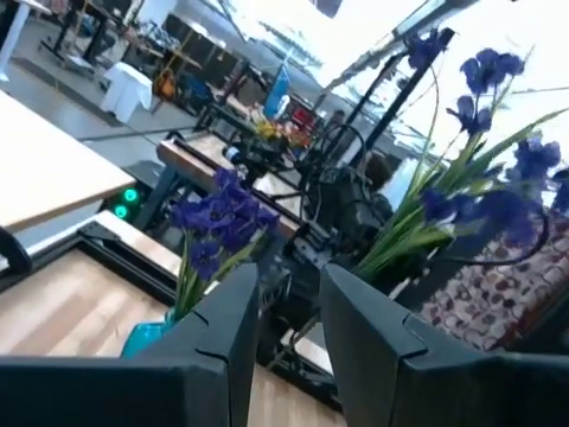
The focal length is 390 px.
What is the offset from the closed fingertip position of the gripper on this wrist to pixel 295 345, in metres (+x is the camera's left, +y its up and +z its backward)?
(-0.019, -0.244, -0.657)

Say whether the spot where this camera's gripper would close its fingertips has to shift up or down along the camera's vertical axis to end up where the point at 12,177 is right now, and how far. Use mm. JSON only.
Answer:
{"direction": "up", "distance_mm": 89}

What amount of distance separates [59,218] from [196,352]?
2.722 feet

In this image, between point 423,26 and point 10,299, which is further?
point 423,26

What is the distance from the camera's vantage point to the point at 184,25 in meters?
4.853

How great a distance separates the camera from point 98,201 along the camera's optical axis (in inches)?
33.94

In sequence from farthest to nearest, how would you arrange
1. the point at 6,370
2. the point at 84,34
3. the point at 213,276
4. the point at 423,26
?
1. the point at 84,34
2. the point at 423,26
3. the point at 213,276
4. the point at 6,370

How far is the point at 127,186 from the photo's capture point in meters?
1.009

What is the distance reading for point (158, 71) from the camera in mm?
4970

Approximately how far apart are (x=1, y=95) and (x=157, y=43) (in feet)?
14.683

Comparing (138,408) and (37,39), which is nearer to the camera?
(138,408)

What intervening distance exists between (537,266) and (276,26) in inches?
150.88

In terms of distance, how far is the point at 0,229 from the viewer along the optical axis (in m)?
0.477

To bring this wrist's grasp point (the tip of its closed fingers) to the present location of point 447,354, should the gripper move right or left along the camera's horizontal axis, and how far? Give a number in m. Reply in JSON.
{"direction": "right", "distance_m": 0.023}

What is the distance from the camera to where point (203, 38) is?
4.873m

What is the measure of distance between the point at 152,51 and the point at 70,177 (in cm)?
474.9

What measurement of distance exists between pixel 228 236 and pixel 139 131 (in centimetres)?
466.5

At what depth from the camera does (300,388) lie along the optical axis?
26.83 inches

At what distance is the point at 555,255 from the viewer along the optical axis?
2.811 metres

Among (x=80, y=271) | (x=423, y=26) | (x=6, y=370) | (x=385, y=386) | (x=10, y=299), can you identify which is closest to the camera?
(x=6, y=370)

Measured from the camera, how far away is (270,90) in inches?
115.45

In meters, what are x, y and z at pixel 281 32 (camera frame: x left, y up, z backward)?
(0.044, 2.257, -4.803)

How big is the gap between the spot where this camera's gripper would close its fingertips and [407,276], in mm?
337

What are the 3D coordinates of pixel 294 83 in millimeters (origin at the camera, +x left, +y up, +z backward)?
(-120, 1652, -4914)

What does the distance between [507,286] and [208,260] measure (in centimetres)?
323.6

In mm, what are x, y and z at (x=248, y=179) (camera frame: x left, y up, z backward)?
(175, 161, -1831)

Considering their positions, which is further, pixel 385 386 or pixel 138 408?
pixel 385 386
